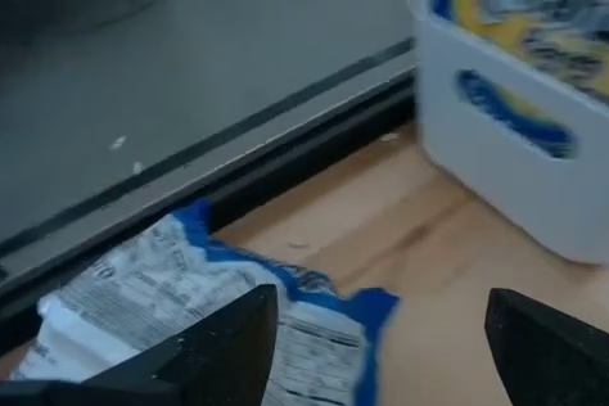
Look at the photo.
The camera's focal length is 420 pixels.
Do I correct left or right to get aligned with the blue-white packet at <168, 308>? Left.
Depth reading at the blue-white packet at <168, 308>? Depth: 14.6 centimeters.
Which vertical way does the arm shift, in its camera's picture, to aim straight at the blue-white packet at <168, 308>? The answer is down.
